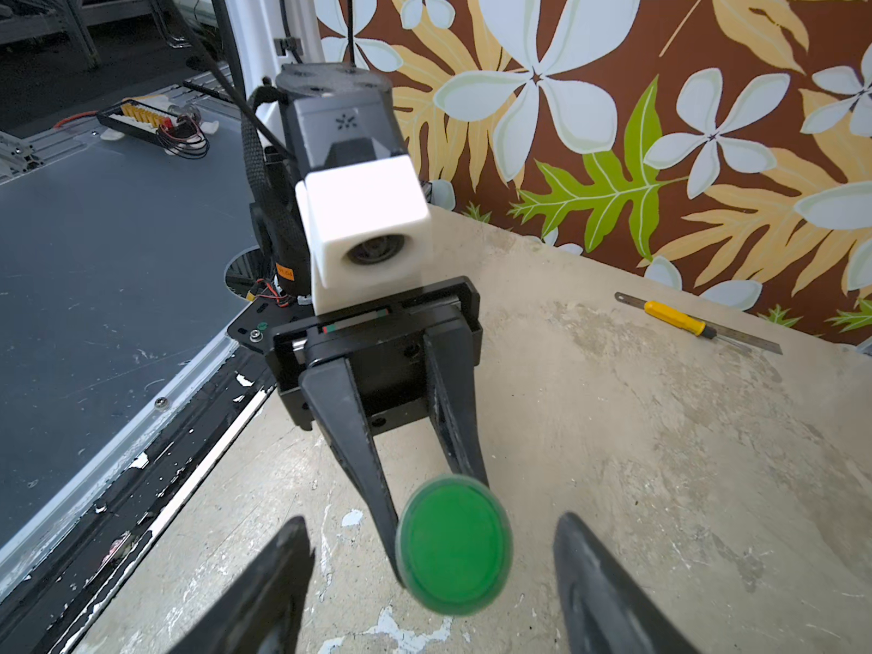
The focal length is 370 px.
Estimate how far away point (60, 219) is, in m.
0.482
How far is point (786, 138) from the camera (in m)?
0.434
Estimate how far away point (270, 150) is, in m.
0.240
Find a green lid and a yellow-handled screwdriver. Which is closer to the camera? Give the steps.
Green lid: pixel (452, 532), depth ≈ 10.4 cm
Yellow-handled screwdriver: pixel (667, 314), depth ≈ 49.2 cm
Comparison: 10.4 < 49.2
Closer to the camera: green lid
